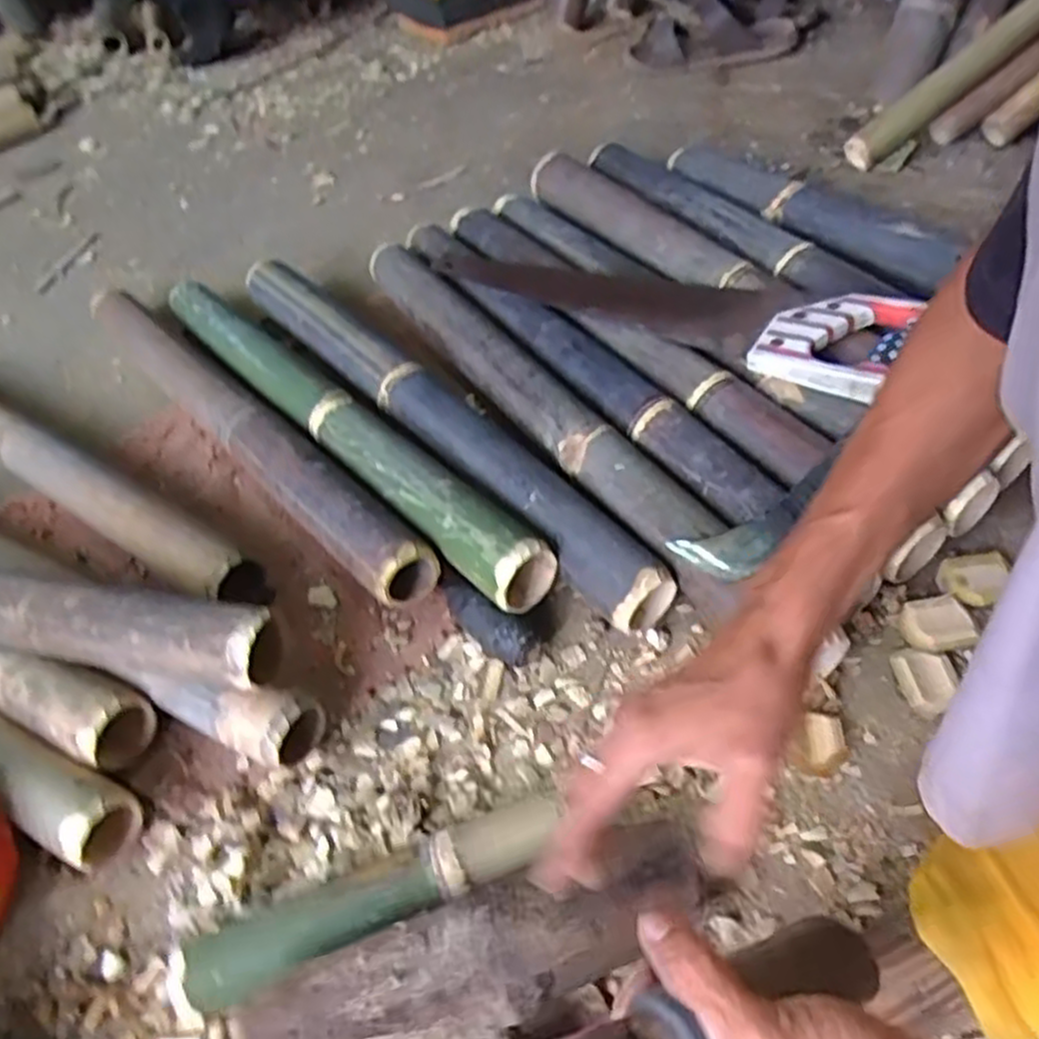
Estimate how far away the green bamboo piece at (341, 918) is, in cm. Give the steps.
Edges: (182, 988), (556, 808)
True size ≈ 25.8 cm
Apparent size = √((556 − 182)² + (988 − 808)²) = 415 px
Focal length ≈ 770 px
Depth = focal length × true size ÷ apparent size = 770 × 25.8 ÷ 415 = 47.9 cm
